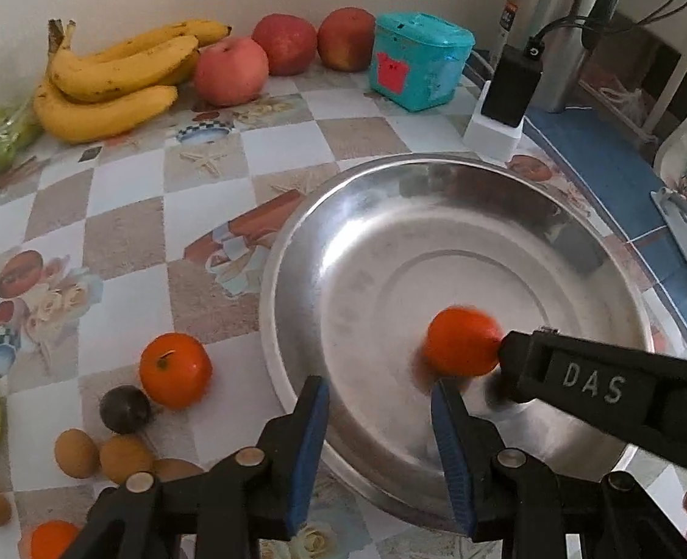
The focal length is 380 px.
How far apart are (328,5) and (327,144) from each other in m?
0.254

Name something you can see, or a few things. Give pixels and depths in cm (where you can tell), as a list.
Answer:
- dark fruit [124,409]: 14.8 cm
- steel bowl [309,249]: 20.8 cm
- steel kettle [559,11]
- orange [461,347]: 16.9 cm
- teal box [419,60]: 29.2 cm

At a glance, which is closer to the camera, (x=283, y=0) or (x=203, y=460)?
(x=203, y=460)

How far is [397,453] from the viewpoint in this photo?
166mm

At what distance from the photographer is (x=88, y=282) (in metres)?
0.206

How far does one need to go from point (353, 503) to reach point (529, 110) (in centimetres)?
44.7

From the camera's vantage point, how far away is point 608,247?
8.45 inches

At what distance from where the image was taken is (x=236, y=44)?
11.36 inches

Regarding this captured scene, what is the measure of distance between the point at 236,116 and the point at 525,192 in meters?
0.253

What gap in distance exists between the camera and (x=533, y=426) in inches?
6.96

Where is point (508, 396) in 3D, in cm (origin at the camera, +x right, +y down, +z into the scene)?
(9.0, 6.5, 18.7)

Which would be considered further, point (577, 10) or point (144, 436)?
point (577, 10)

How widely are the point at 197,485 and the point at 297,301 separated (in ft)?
0.422

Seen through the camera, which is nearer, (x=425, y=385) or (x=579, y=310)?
(x=425, y=385)

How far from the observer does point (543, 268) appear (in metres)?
0.238

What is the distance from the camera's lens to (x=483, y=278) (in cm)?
23.2

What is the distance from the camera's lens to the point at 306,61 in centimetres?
35.9

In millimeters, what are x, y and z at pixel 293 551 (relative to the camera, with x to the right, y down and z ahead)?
(-26, 123, 137)
